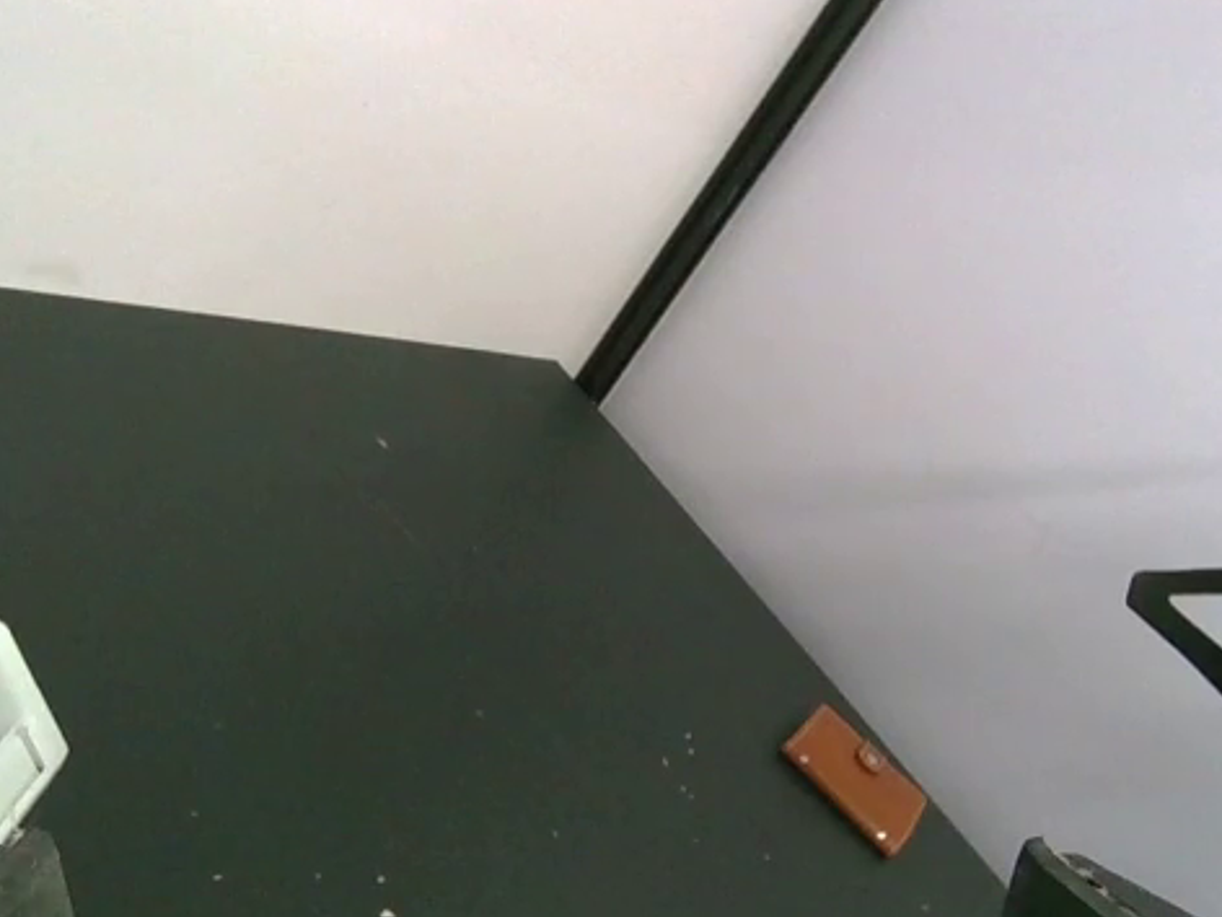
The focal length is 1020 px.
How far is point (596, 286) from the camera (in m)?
1.007
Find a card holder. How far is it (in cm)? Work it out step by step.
Pixel: (855, 778)
Opposite edges: (802, 726), (913, 834)
Apparent size = sqrt((913 - 802)**2 + (834 - 726)**2) = 155 px
Physical size ~ 10.8 cm
Depth = focal length * physical size / apparent size = 1020 * 10.8 / 155 = 71.1 cm
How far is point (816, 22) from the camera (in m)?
0.887
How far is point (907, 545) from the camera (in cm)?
87.2
